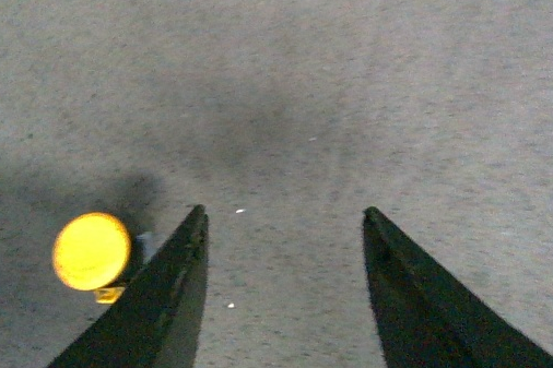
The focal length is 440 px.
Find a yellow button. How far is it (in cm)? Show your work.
Pixel: (93, 245)
Endpoints: (54, 269), (127, 233)
Size in the image = sqrt((127 - 54)^2 + (269 - 233)^2) = 81 px
Physical size ≈ 3.9 cm
Distance from the camera = focal length * physical size / size in the image = 440 * 3.9 / 81 = 21.2 cm
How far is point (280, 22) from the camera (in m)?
0.363
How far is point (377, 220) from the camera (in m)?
0.093
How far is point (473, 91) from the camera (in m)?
0.319
